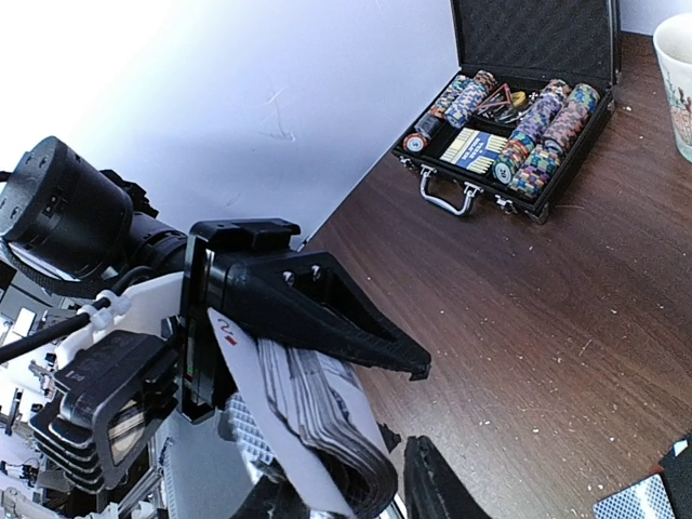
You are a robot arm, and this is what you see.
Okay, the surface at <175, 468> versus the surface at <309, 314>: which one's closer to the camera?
The surface at <309, 314>, I think.
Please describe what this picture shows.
Black robotic grippers are seen near bent playing cards above a brown wooden surface, on which there are an open black case of colorful poker chips and a light-colored cup.
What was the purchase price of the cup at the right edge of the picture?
The photo does not reveal its price.
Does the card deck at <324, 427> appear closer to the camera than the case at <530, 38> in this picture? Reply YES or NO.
YES
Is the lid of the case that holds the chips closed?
No, the lid of that case is open.
